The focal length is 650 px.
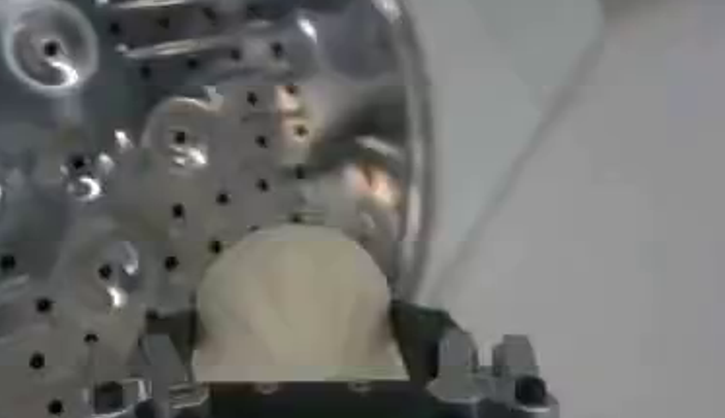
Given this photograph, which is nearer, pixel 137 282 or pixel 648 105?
pixel 137 282

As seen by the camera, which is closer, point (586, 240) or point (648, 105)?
point (586, 240)

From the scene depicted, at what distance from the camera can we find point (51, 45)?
266 millimetres

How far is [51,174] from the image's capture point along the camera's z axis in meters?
0.266

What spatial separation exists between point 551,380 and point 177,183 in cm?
30.5

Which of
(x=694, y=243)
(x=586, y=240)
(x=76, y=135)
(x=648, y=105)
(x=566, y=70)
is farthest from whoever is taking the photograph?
(x=566, y=70)

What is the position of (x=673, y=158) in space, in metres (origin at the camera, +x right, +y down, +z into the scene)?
(0.244, -0.041, 0.549)

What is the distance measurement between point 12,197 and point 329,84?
0.544 feet

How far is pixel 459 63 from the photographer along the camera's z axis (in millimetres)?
608

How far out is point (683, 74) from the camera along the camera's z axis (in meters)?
0.613

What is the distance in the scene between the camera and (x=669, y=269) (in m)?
0.480

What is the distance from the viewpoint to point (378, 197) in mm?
310

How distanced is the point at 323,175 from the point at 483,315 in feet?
0.866

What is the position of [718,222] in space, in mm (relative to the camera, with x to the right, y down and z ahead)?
(243, 9, 485)

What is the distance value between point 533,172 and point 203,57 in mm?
409

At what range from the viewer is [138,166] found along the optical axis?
290 mm

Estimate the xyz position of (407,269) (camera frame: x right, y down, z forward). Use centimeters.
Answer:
(1.8, 2.6, 29.3)

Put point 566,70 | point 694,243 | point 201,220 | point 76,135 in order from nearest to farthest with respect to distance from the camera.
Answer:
1. point 76,135
2. point 201,220
3. point 694,243
4. point 566,70

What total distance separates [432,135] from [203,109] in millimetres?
111

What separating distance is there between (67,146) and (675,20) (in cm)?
61.9

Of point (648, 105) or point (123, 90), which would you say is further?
point (648, 105)

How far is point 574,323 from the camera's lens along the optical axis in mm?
494

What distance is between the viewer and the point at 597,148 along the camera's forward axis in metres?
0.612
